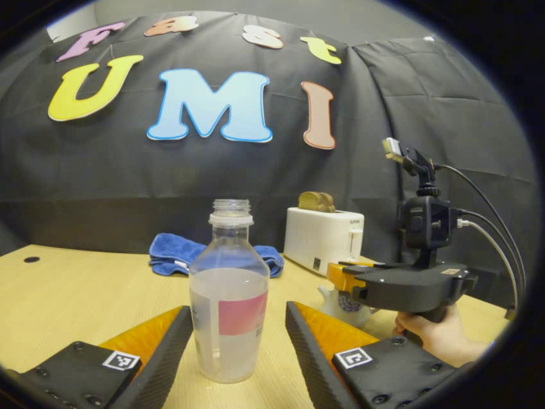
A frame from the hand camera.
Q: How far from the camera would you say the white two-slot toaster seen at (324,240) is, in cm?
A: It's about 47.3 cm away.
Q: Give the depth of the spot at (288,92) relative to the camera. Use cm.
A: That's 63.7 cm.
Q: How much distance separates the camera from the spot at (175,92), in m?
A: Estimated at 0.505 m.
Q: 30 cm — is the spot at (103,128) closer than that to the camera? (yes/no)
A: no
